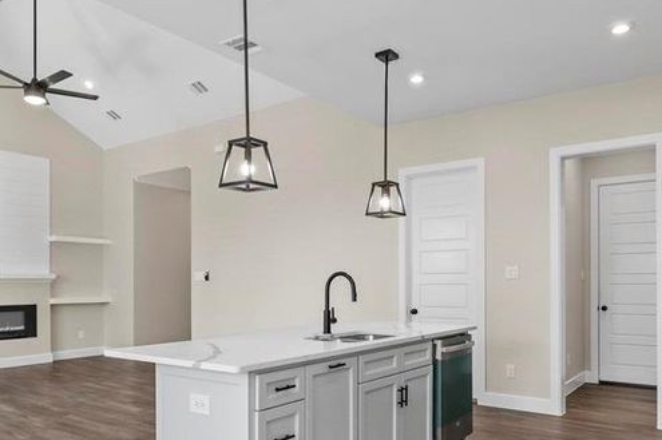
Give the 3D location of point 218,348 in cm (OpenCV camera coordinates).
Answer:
(-53, 61, 266)

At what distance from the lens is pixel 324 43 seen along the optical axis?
4.08 meters

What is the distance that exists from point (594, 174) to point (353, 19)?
408cm

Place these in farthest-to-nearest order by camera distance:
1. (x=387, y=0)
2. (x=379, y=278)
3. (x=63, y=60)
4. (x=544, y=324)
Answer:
(x=63, y=60) > (x=379, y=278) > (x=544, y=324) > (x=387, y=0)

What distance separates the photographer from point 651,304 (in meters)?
6.12

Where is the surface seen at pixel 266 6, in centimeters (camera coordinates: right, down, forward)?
(-38, -125, 355)

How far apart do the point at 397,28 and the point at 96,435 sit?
367cm

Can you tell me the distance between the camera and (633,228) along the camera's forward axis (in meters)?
6.33

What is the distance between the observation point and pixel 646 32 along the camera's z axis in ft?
12.9

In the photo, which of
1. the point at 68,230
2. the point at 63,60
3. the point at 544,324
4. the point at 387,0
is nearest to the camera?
the point at 387,0

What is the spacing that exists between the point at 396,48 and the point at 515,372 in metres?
2.98

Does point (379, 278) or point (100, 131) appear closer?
point (379, 278)

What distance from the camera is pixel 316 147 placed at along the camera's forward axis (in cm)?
650

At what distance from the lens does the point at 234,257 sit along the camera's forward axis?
23.9 feet

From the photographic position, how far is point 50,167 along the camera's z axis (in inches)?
333

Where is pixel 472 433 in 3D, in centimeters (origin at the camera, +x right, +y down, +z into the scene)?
(109, 165, 430)

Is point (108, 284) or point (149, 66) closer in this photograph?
point (149, 66)

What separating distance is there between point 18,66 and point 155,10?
211 inches

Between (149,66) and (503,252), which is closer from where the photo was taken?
(503,252)

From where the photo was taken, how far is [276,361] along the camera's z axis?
2273mm

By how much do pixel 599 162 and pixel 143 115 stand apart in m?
5.76

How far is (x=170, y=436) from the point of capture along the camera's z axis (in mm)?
2519

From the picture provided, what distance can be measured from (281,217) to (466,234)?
2.24 m
